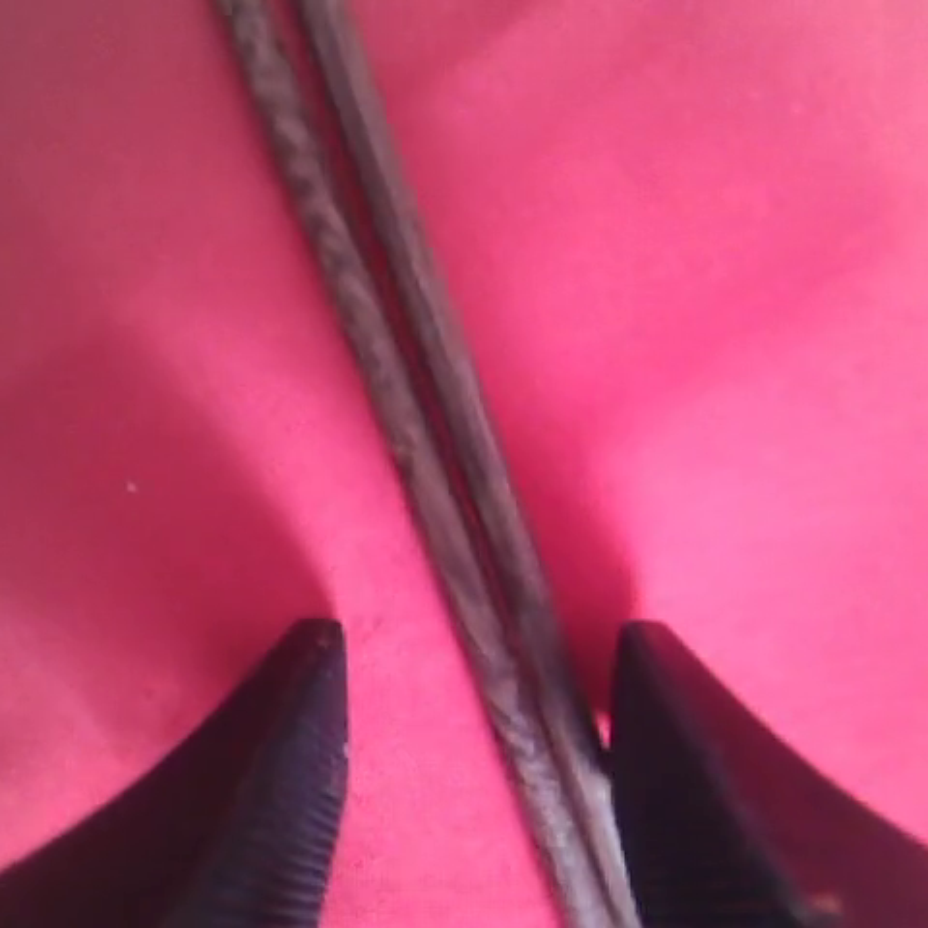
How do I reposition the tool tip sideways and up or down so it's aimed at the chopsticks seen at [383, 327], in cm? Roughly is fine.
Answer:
left 1, then up 4
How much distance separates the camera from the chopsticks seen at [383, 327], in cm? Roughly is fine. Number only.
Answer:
11
